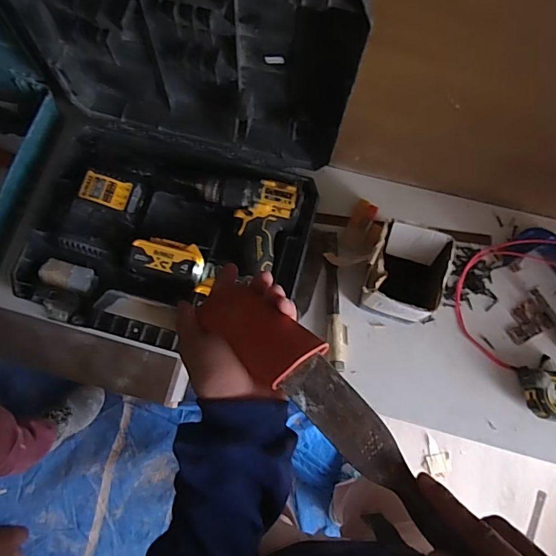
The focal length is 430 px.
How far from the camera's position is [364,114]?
663 millimetres

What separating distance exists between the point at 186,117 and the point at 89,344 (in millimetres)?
598

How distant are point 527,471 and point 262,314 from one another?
4.893 ft

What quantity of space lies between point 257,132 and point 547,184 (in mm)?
495

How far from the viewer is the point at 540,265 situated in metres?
0.753

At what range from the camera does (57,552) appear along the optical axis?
1.282 metres

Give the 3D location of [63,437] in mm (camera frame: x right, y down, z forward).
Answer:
(-677, 502, 1283)

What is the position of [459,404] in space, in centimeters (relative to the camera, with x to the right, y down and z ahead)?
(28.5, 20.3, 69.3)

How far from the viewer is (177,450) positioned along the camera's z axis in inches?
11.61

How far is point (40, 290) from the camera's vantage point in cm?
64.8

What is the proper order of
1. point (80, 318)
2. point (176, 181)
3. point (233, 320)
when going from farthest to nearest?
point (176, 181) → point (80, 318) → point (233, 320)

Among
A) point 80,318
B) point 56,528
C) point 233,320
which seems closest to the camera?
point 233,320

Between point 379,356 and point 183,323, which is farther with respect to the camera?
point 379,356

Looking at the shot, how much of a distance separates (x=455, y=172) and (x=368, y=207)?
160mm

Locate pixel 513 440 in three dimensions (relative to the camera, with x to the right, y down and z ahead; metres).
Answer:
(0.359, 0.251, 0.676)

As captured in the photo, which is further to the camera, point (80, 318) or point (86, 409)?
point (86, 409)

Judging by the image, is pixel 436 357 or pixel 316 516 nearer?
pixel 436 357

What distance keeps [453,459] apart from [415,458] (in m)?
0.132

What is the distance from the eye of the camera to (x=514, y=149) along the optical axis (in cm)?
71.7

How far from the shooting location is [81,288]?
2.168ft

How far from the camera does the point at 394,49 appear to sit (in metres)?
0.535

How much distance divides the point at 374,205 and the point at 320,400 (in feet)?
1.731

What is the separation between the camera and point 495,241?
779mm
